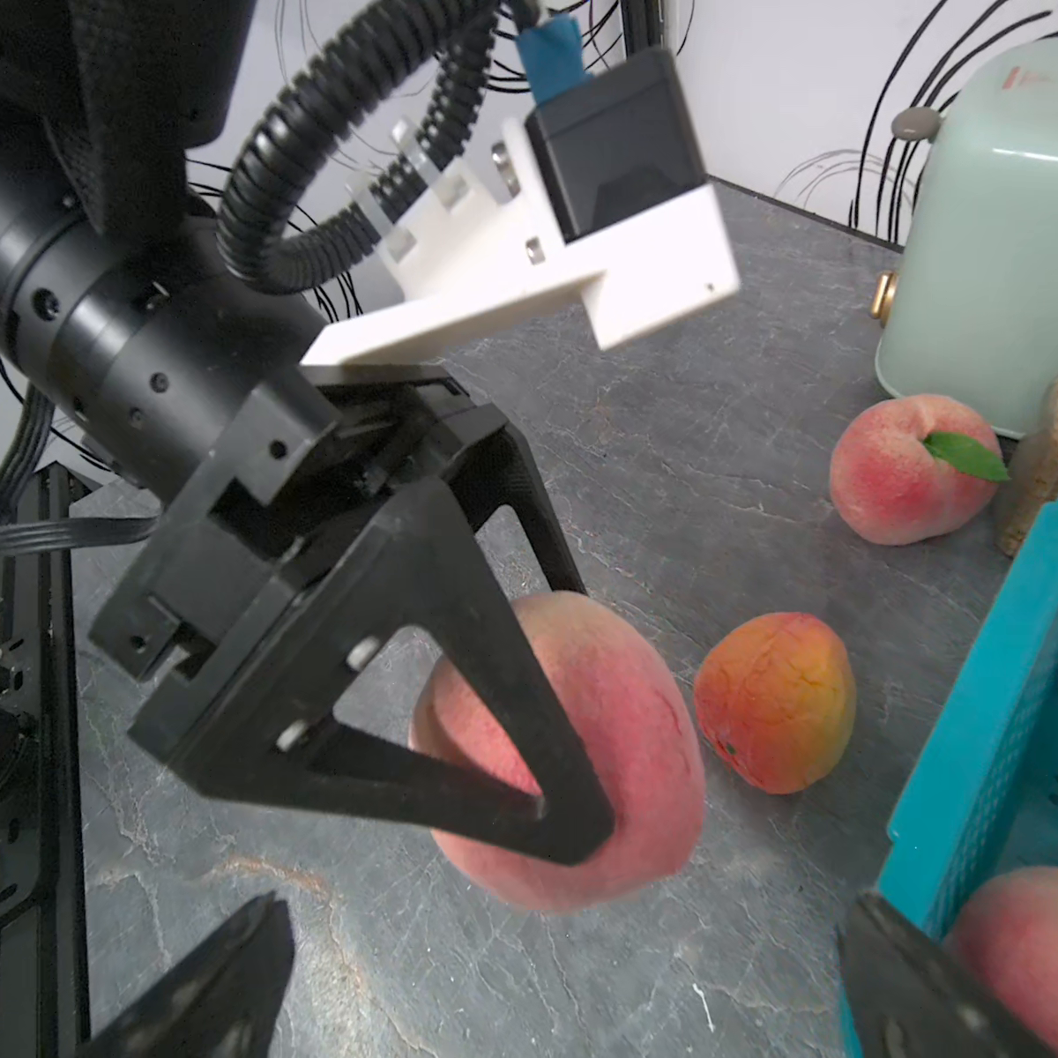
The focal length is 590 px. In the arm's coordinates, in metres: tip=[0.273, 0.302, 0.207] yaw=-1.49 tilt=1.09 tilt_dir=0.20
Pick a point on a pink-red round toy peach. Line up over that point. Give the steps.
Pink-red round toy peach: at (615, 733)
Spot straight below the gripper: (666, 935)
Gap right in the picture ≈ 0.005 m (measured parallel to the ground, though from here the point appears left of the landing spot)
Gap up in the picture ≈ 0.027 m
Picture right, in the arm's axes = (cos(yaw), sin(yaw)) = (cos(-1.49), sin(-1.49)) = (0.081, -0.997)
Picture up, in the arm's axes = (-sin(yaw), cos(yaw)) = (0.997, 0.081)
Move = gap right · picture right + gap up · picture up = 0.005 · (0.081, -0.997) + 0.027 · (0.997, 0.081) = (0.027, -0.003) m
Goal = tip + move = (0.273, 0.302) + (0.027, -0.003) = (0.300, 0.299) m
Length of the move = √(0.027² + (-0.003)²) = 0.027 m
Lined up already (within 0.02 m)? 0.027 ≥ 0.02, so no
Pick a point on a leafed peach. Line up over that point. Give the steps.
Leafed peach: at (911, 476)
Spot straight below the gripper: (666, 935)
Gap right in the picture ≈ 0.141 m
Gap up in the picture ≈ 0.177 m
Picture right, in the arm's axes = (cos(yaw), sin(yaw)) = (cos(-1.49), sin(-1.49)) = (0.081, -0.997)
Picture up, in the arm's axes = (-sin(yaw), cos(yaw)) = (0.997, 0.081)
Move = gap right · picture right + gap up · picture up = 0.141 · (0.081, -0.997) + 0.177 · (0.997, 0.081) = (0.188, -0.126) m
Goal = tip + move = (0.273, 0.302) + (0.188, -0.126) = (0.461, 0.176) m
Length of the move = √(0.188² + (-0.126)²) = 0.226 m
Lined up already (within 0.02 m)? 0.226 ≥ 0.02, so no
